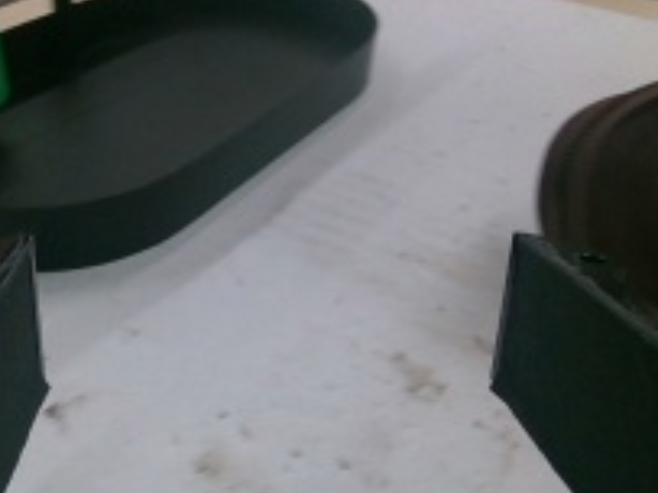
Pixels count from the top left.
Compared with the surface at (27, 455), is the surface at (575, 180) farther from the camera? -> yep
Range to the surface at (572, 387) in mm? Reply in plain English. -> In this image, the depth of the surface at (572, 387) is roughly 97 millimeters.
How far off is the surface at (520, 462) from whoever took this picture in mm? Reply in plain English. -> The distance from the camera to the surface at (520, 462) is 217 millimeters.
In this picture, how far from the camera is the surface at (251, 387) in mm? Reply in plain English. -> The surface at (251, 387) lies at roughly 224 millimeters from the camera.
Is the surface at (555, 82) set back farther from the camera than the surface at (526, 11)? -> nope
